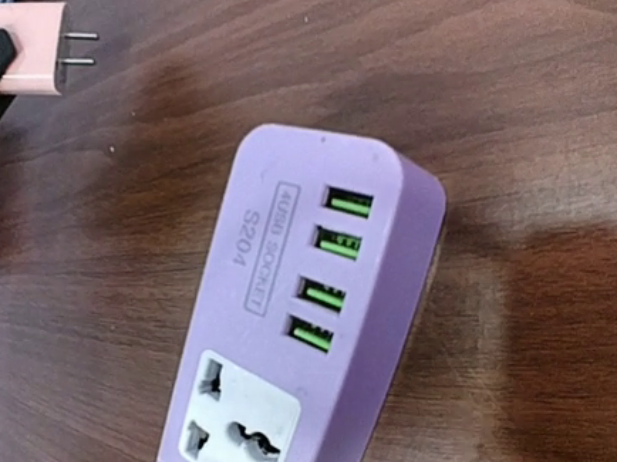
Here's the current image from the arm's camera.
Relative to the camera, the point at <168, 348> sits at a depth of 174 mm.
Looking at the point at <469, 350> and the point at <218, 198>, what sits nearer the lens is the point at <469, 350>.
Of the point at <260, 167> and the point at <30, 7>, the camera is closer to the point at <260, 167>.
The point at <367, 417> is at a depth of 118 mm.
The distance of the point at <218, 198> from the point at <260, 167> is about 53 mm.
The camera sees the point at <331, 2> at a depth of 155 mm.
